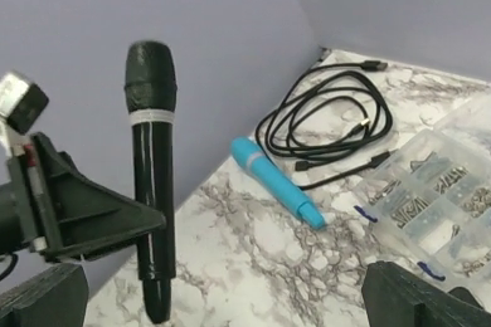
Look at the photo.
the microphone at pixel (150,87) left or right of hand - Left
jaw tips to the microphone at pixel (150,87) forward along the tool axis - 24.6 cm
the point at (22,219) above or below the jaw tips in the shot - Above
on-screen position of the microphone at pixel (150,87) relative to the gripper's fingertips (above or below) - Above
